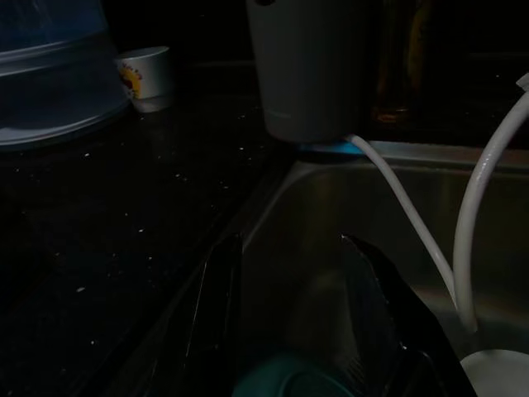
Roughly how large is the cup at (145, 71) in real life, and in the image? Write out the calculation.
True size ≈ 10.4 cm
Endpoints: (141, 48), (152, 111)
Size in the image = sqrt((152 - 141)^2 + (111 - 48)^2) = 64 px
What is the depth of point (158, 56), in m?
0.484
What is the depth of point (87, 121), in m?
0.470
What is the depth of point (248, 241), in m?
0.293
